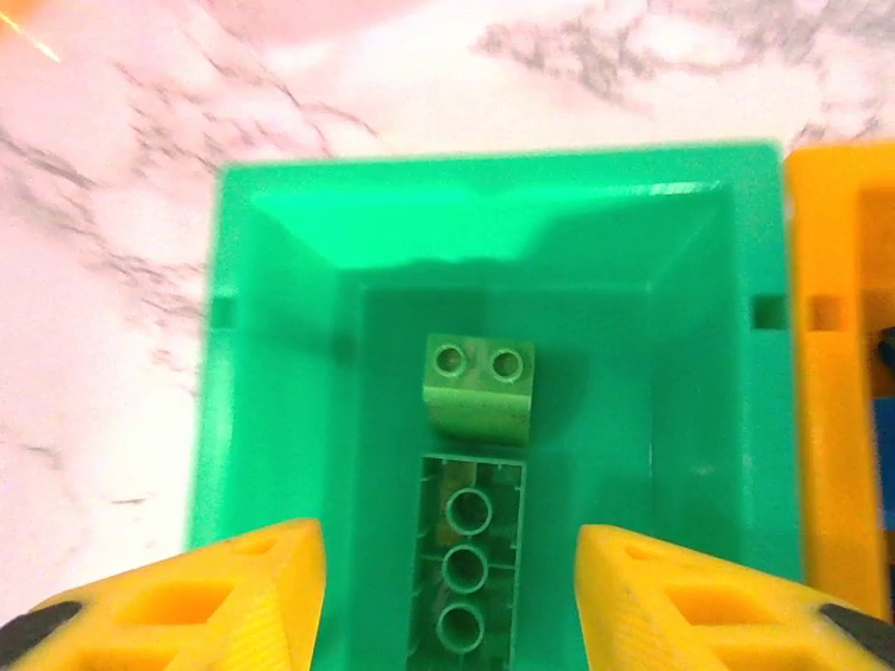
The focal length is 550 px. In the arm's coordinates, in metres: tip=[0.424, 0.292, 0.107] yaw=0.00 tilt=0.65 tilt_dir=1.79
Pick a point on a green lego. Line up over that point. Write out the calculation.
Green lego: at (480, 378)
Spot straight below the gripper: (489, 511)
Offset right in the picture ≈ -0.001 m
Offset up in the picture ≈ 0.037 m
Picture right, in the arm's axes = (cos(yaw), sin(yaw)) = (cos(0.00), sin(0.00)) = (1.000, 0.000)
Picture up, in the arm's axes = (-sin(yaw), cos(yaw)) = (0.000, 1.000)
Move = offset right · picture right + offset up · picture up = -0.001 · (1.000, 0.000) + 0.037 · (0.000, 1.000) = (-0.001, 0.037) m
Target = tip + move = (0.424, 0.292) + (-0.001, 0.037) = (0.423, 0.329) m
Distance to move = √((-0.001)² + 0.037²) = 0.037 m
Lined up before the move (within 0.02 m)? 0.037 ≥ 0.02, so no
